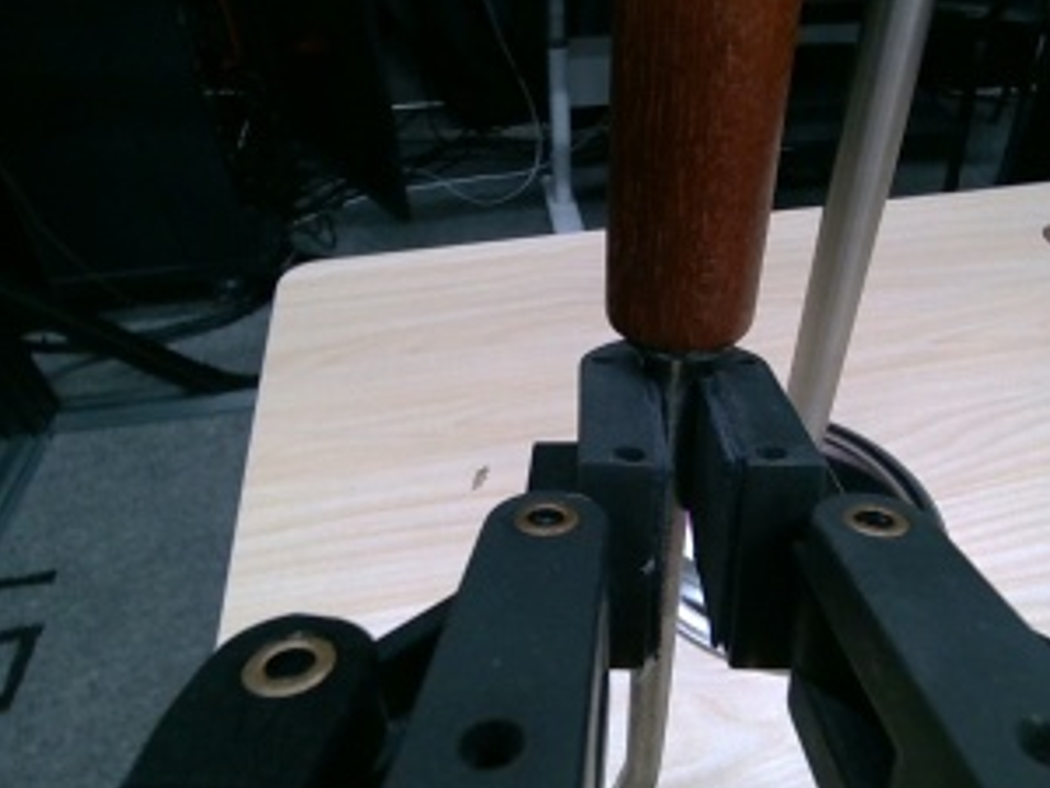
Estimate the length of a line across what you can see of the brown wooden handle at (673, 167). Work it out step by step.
Real size ≈ 1.9 cm
Edges: (613, 166), (774, 170)
Size in pixels = √((774 - 613)² + (170 - 166)²) = 161 px
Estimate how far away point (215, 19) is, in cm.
177.8
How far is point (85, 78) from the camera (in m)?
1.289
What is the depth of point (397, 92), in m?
2.186
